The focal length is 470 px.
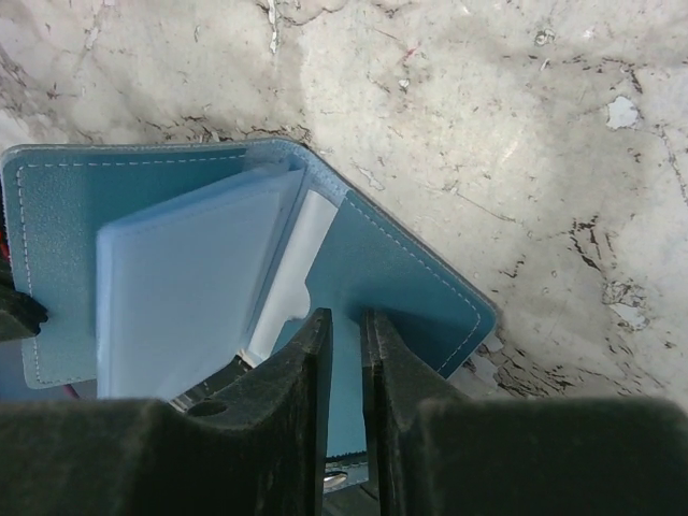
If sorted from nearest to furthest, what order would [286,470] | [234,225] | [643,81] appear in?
[286,470] < [643,81] < [234,225]

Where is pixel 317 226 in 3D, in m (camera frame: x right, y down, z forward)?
(-0.008, -0.010, 0.149)

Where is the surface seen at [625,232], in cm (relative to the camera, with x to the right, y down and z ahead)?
(6.2, -0.6, 9.9)

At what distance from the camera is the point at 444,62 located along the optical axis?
0.11 m

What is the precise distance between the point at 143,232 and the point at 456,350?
9.0 cm

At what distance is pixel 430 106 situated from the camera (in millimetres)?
118

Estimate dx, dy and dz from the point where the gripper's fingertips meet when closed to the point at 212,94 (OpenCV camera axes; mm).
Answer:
(-48, -77, 19)

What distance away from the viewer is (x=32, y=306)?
0.452ft

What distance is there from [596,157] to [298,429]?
0.271 feet

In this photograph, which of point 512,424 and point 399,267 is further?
point 399,267

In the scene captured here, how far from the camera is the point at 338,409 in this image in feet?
0.53

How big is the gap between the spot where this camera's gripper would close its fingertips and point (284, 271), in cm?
2.9

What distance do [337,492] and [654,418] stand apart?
7.93 inches

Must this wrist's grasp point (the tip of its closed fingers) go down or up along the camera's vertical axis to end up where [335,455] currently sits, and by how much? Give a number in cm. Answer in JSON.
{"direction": "down", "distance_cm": 5.2}

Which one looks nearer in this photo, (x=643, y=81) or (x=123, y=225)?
(x=643, y=81)

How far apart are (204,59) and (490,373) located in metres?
0.14

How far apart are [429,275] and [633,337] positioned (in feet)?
0.17

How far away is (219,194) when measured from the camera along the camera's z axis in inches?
5.05

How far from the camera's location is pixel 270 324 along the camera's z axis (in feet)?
0.57

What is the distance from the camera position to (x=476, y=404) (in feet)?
0.11

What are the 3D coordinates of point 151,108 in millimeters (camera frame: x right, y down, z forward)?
(-79, -61, 194)

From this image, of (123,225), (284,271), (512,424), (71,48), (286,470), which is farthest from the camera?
(71,48)

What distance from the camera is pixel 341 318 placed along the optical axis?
0.15m

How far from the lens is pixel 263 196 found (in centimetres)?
13.4

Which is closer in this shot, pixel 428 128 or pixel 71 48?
pixel 428 128

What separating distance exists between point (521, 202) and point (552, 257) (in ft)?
0.05

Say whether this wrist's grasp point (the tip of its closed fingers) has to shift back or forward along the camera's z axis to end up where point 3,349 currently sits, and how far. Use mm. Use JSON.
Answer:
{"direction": "forward", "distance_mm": 367}
